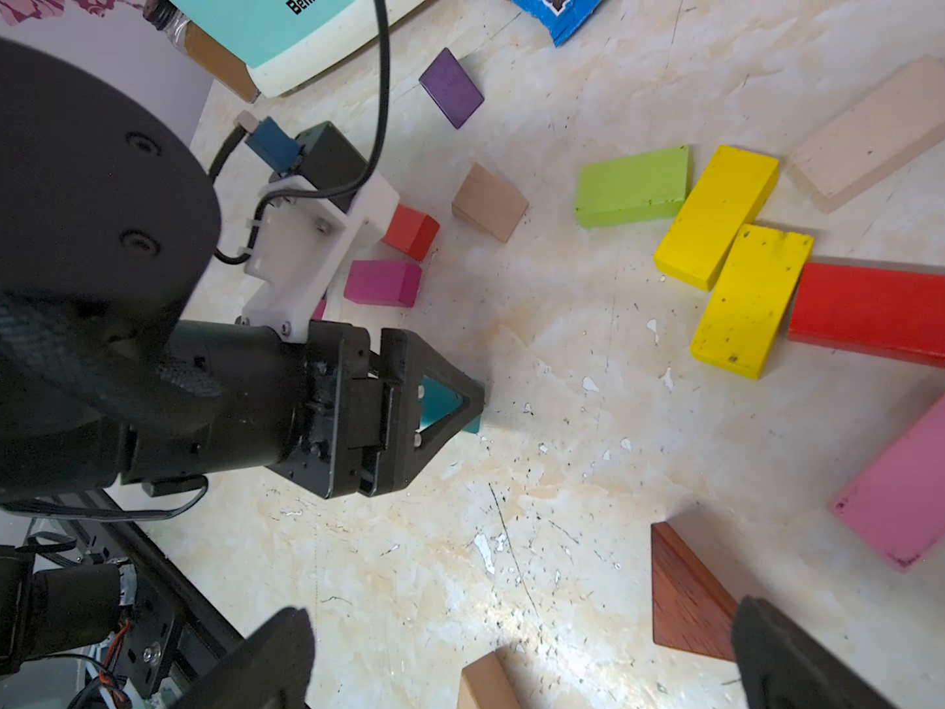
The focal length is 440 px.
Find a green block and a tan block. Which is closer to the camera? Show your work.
Green block: pixel (631, 185), depth ≈ 23.6 cm
Tan block: pixel (887, 128), depth ≈ 18.4 cm
Depths: 18.4 < 23.6
Closer to the camera: tan block
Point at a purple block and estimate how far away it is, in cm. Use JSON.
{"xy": [450, 85], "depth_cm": 32.4}
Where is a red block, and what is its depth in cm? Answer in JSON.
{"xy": [893, 315], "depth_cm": 16.9}
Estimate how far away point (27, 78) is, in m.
0.09
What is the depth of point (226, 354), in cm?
16.2
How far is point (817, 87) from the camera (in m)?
0.21
